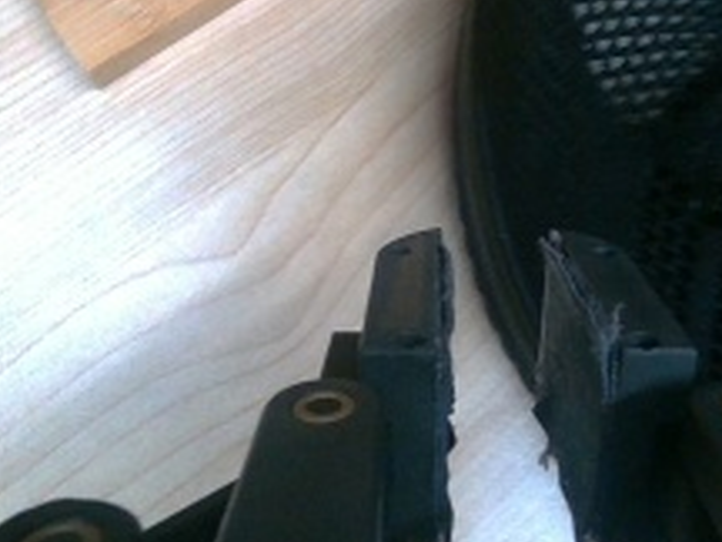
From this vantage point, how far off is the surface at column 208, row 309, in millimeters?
188 mm.
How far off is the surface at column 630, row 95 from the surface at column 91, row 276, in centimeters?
13.8 cm.
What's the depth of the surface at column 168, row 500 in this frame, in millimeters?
180 mm.
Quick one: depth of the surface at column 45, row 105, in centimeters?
19.9 cm.
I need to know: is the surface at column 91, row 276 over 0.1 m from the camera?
Yes.
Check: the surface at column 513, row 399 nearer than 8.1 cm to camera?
No.
